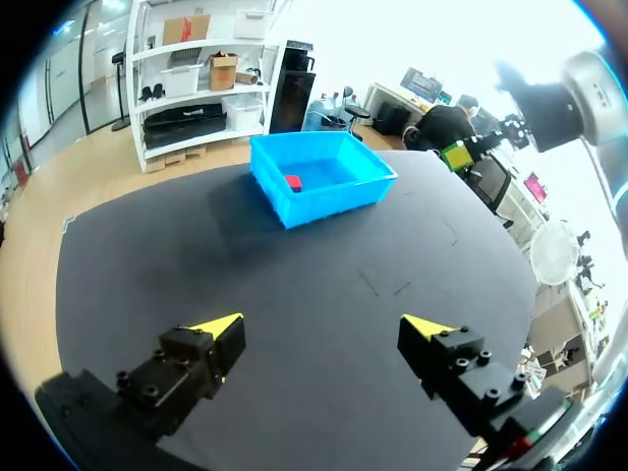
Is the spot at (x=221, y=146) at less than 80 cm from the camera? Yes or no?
No

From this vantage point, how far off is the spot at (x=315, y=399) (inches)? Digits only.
7

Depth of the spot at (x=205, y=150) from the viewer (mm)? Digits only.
1481

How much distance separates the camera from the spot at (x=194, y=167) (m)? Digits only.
1.38

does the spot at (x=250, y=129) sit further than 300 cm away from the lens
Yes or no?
No

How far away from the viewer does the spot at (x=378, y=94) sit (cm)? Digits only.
228

